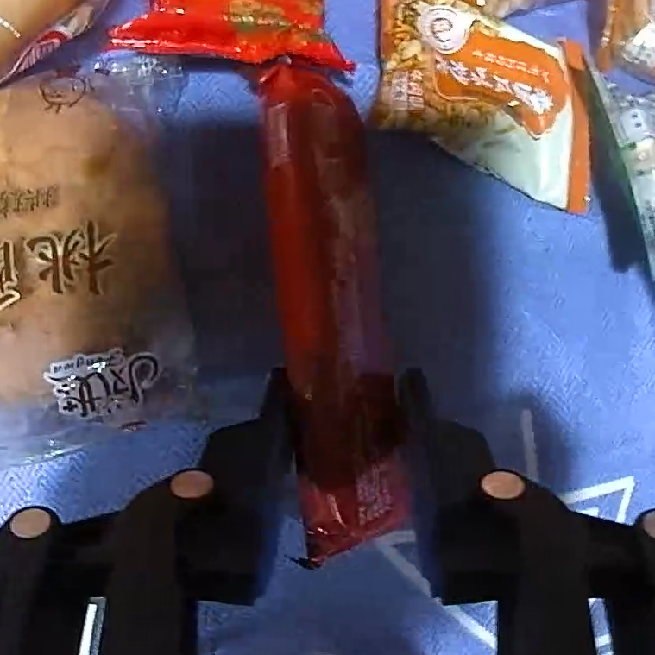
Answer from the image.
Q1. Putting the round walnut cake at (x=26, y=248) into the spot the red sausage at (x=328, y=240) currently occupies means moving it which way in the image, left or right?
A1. Right

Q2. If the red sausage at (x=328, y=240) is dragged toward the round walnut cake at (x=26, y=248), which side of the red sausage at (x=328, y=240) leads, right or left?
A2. Left

